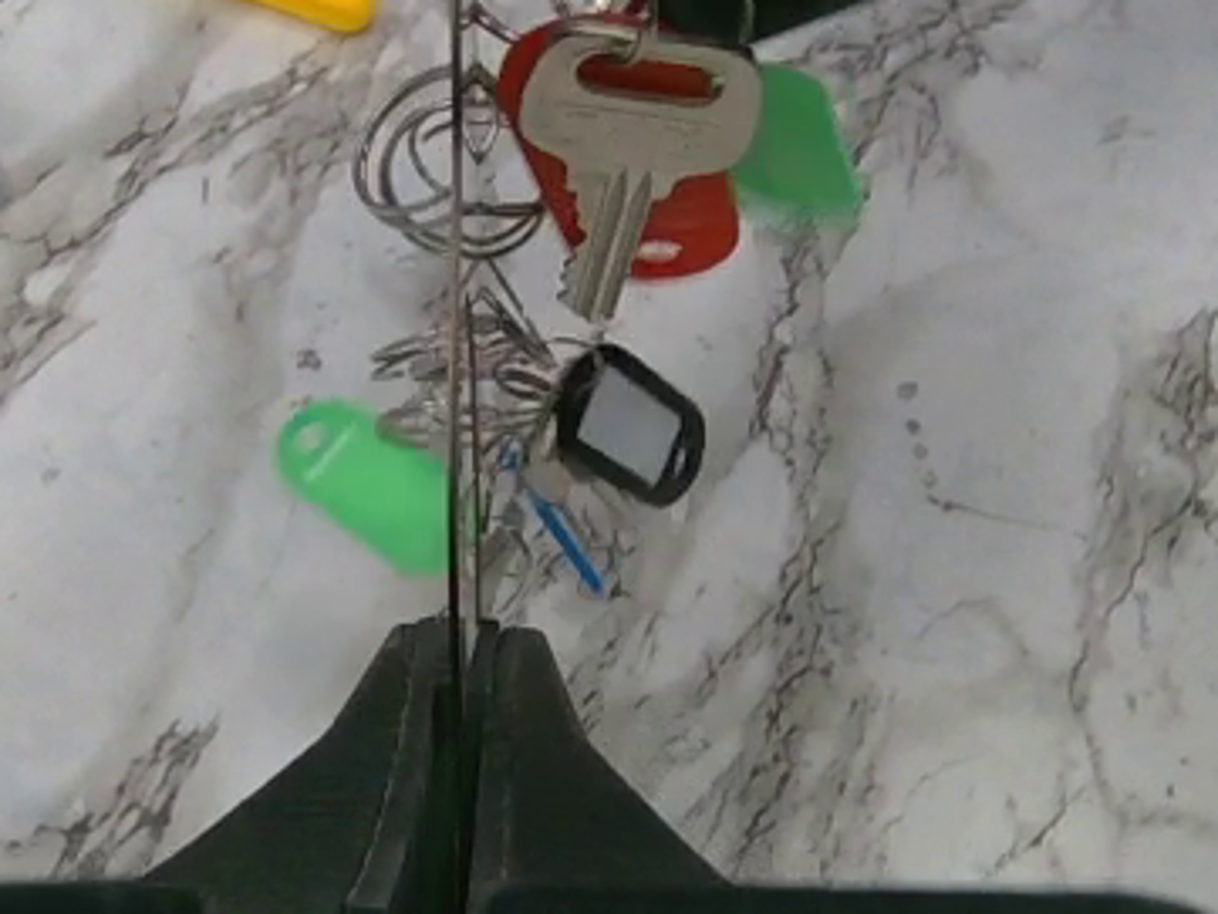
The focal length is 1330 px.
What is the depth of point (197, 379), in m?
0.361
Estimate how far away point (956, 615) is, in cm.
34.7
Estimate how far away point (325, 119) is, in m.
0.399
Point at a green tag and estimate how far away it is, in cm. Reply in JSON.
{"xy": [382, 490], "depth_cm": 34.0}
